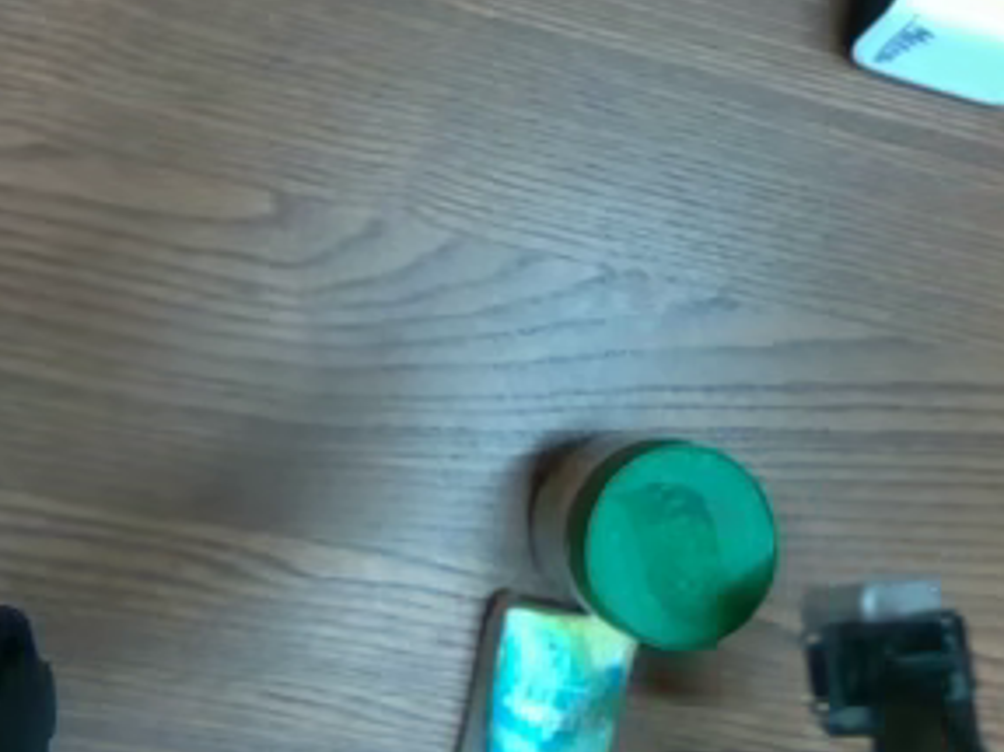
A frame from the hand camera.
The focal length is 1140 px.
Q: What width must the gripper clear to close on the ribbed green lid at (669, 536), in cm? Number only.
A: 6.8
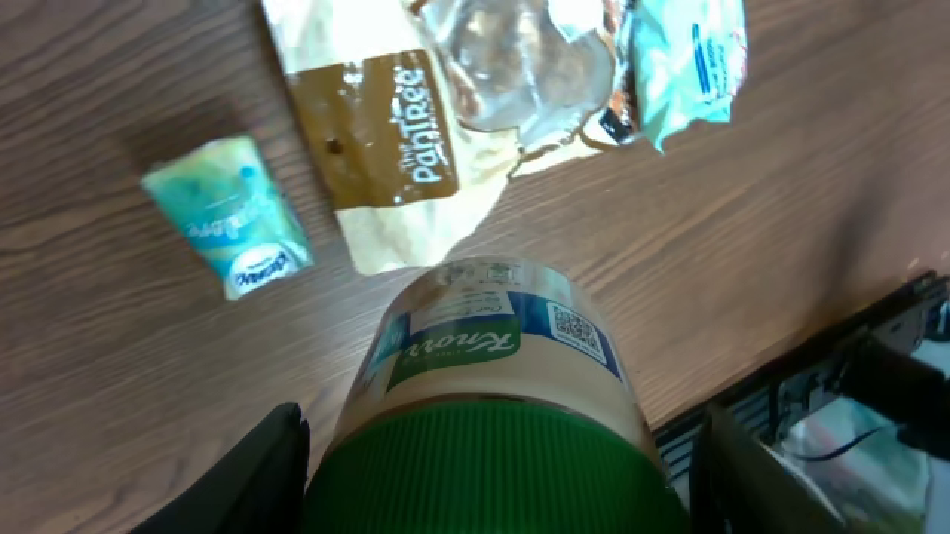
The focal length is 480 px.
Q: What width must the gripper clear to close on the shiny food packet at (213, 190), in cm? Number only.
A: 4.9
